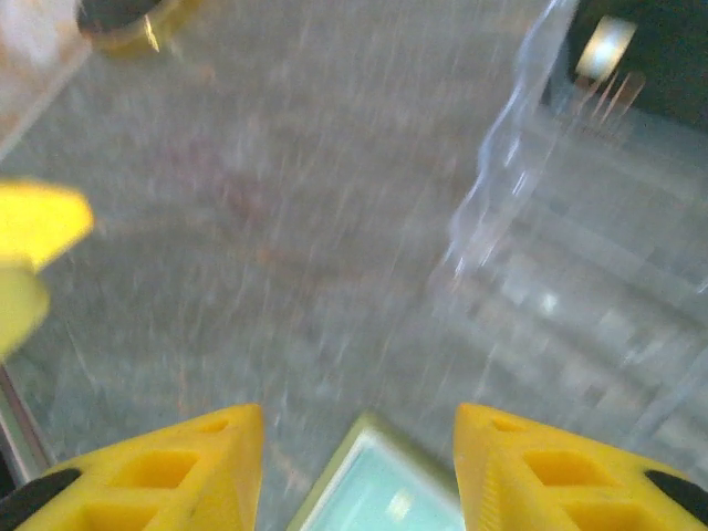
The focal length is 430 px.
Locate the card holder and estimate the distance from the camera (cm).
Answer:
[329, 496], 20.2 cm

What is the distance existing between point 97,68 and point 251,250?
290 mm

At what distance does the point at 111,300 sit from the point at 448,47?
286 millimetres

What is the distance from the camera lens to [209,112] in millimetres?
331

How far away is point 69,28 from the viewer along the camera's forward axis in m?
0.48

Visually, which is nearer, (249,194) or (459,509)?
(459,509)

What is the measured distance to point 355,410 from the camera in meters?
0.22

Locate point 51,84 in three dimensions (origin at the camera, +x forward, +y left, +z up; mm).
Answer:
(434, 311, 180)

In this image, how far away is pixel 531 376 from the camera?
0.637 ft

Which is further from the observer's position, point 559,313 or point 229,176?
point 229,176

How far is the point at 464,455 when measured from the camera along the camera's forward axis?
0.280 ft

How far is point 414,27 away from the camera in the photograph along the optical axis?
285mm

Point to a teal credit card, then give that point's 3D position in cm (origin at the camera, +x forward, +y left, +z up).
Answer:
[393, 500], at (18.9, -1.5, -10.5)

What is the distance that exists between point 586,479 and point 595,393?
13.4 cm

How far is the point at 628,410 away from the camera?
177 mm

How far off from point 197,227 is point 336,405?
158 mm

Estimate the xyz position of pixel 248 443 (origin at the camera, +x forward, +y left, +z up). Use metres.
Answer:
(0.081, 0.021, -0.034)

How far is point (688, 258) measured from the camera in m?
0.19

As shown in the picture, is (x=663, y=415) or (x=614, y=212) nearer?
(x=663, y=415)
